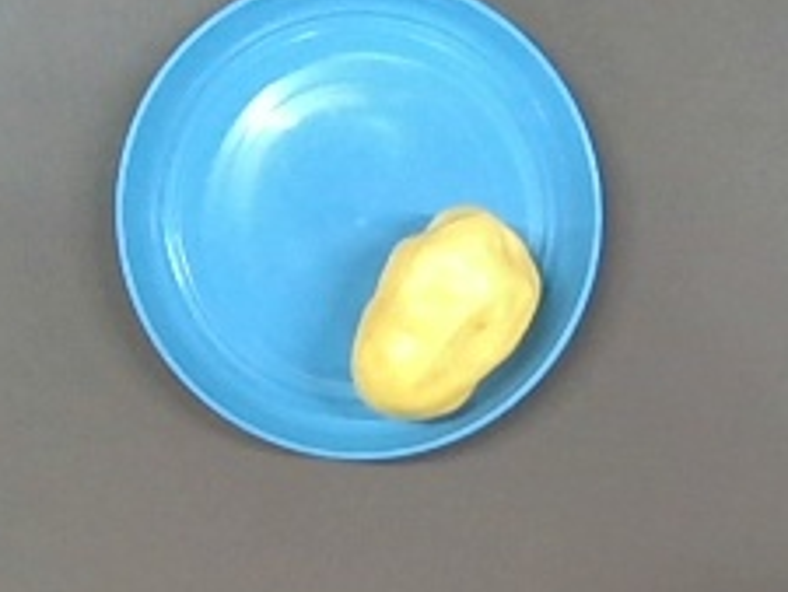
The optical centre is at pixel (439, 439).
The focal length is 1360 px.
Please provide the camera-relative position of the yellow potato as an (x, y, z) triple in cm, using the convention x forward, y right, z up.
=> 53.2, 0.7, 5.8
